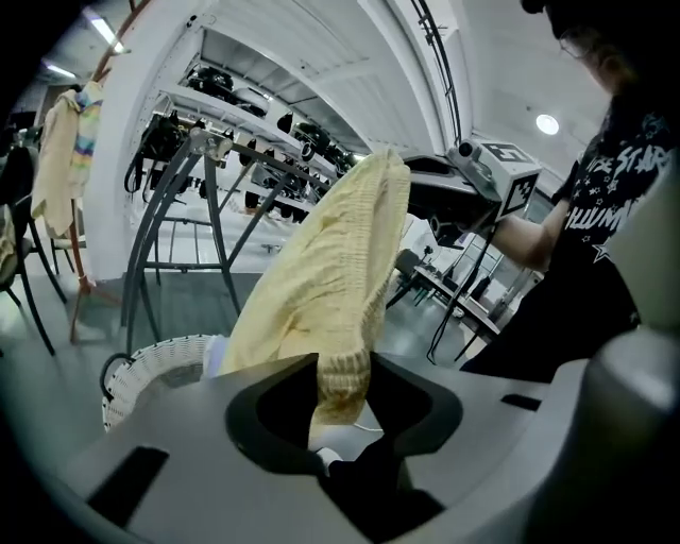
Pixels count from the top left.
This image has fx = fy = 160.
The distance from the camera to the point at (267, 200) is 0.439 meters.
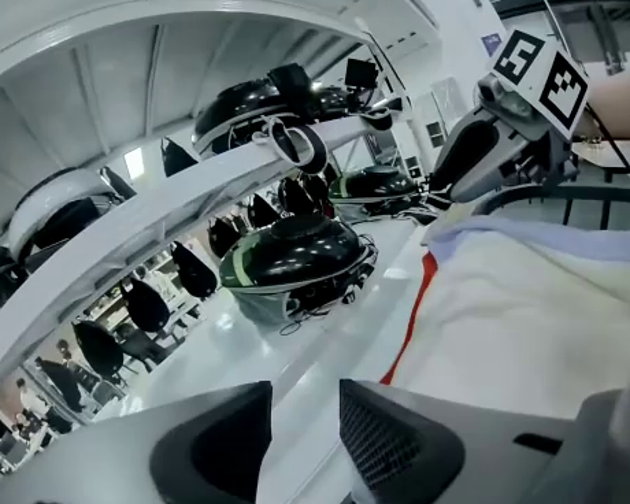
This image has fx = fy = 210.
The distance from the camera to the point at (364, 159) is 4.628 meters.
